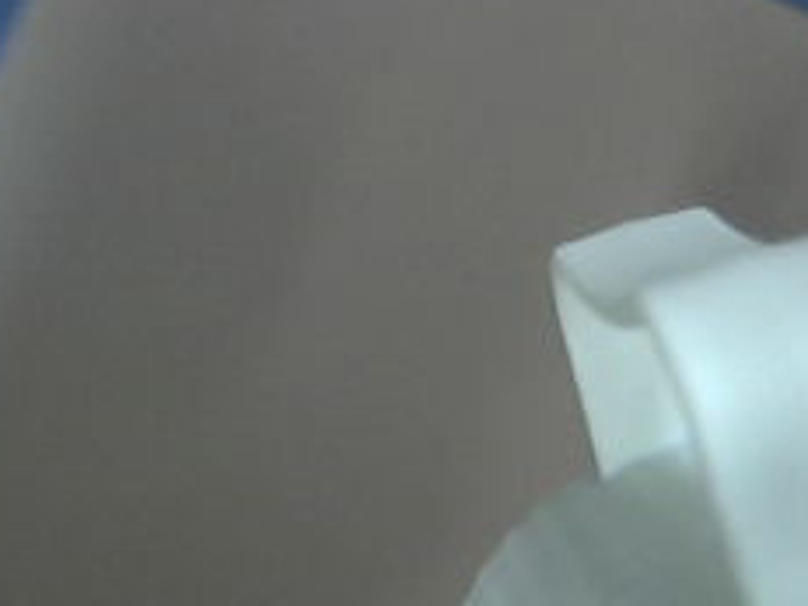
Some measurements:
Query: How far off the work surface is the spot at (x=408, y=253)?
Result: approximately 0.0 centimetres
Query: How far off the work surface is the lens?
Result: approximately 28.8 centimetres
